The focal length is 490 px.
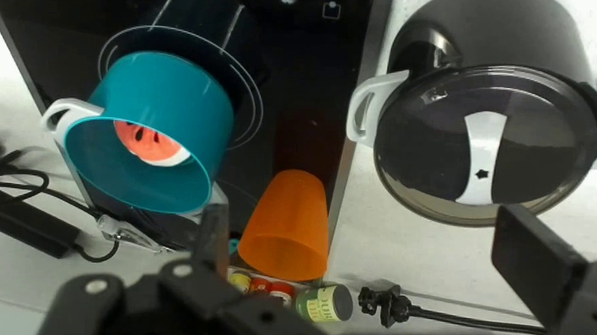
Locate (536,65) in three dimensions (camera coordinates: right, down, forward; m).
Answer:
(0.108, -0.047, 0.234)

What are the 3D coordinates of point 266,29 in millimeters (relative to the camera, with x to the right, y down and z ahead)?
(-23, -96, 340)

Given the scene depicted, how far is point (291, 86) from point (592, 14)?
0.20 meters

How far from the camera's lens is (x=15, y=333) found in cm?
64.8

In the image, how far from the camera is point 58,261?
70.5cm

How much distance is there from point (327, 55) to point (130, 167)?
19.9cm

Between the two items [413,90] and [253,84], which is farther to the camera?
[253,84]

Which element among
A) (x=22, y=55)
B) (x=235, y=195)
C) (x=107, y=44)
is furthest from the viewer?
(x=235, y=195)

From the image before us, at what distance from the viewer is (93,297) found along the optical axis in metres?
0.10

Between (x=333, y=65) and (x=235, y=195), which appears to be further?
(x=235, y=195)

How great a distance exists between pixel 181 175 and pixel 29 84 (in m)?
0.17

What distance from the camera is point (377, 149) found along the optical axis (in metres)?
0.30

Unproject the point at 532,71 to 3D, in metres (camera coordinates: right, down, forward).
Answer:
(0.107, -0.044, 0.234)

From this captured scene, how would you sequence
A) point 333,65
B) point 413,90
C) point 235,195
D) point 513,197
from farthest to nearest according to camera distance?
point 235,195
point 333,65
point 513,197
point 413,90

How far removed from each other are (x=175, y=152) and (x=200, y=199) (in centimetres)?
4.2

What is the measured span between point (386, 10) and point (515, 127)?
0.11 metres

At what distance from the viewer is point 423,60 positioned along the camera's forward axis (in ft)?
0.86

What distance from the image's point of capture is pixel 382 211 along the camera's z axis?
1.625ft

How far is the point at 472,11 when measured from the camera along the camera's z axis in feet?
0.89

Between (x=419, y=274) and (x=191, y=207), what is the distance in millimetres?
308

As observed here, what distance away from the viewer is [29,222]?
0.64 metres

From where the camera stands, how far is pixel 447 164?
282mm

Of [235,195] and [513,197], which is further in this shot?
[235,195]
